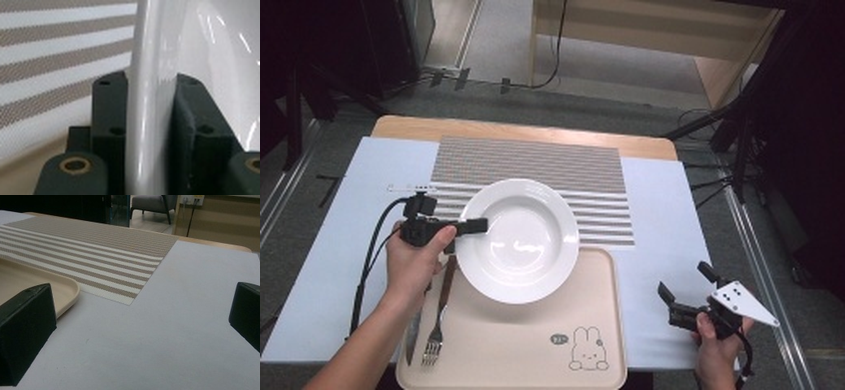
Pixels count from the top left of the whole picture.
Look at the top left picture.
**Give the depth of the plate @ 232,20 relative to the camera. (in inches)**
7.6 in.

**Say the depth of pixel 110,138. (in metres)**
0.084 m.

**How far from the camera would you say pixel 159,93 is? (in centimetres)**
8.4 cm.

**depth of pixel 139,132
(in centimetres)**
7.9 cm.

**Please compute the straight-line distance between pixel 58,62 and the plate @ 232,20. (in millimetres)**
116 mm.

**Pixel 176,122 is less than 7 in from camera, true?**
Yes.

